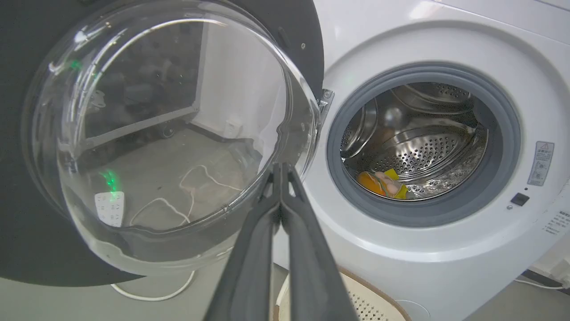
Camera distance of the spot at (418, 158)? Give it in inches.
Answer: 28.7 inches
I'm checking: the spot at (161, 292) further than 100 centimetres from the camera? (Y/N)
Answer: N
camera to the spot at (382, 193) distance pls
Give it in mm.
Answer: 646 millimetres
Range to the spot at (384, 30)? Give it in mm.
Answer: 349 millimetres
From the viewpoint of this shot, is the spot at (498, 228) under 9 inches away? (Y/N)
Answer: N
